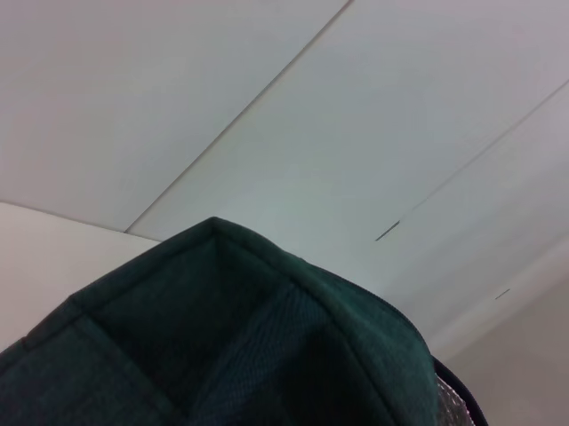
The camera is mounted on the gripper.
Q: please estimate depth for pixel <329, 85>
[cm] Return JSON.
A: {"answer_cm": 47.3}
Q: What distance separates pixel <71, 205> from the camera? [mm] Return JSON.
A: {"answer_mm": 445}
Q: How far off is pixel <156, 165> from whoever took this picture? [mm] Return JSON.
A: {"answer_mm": 454}
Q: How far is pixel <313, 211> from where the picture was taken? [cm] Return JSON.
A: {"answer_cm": 62.9}
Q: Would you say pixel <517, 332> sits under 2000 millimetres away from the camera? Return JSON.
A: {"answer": true}
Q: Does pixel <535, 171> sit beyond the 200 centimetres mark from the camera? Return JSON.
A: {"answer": false}
